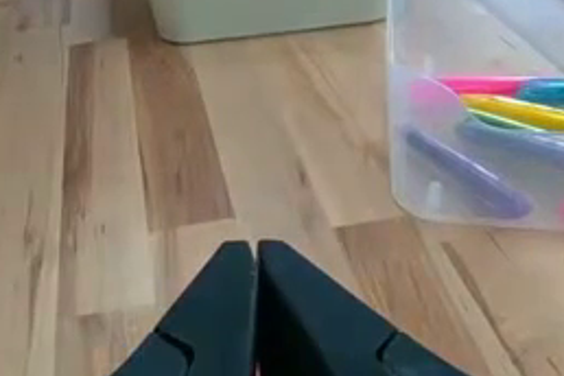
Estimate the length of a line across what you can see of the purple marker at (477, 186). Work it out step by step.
Real span ≈ 6.5 cm
Endpoints: (403, 135), (520, 215)
Apparent span = sqrt((520 - 403)^2 + (215 - 135)^2) = 142 px
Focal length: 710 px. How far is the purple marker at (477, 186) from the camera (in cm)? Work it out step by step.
Distance = focal length * real span / apparent span = 710 * 6.5 / 142 = 32.5 cm
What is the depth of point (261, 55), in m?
0.493
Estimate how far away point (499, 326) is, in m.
0.281
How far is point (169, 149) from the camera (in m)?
0.408
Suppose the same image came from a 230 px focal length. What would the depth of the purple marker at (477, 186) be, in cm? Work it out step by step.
Distance = focal length * real span / apparent span = 230 * 6.5 / 142 = 10.5 cm
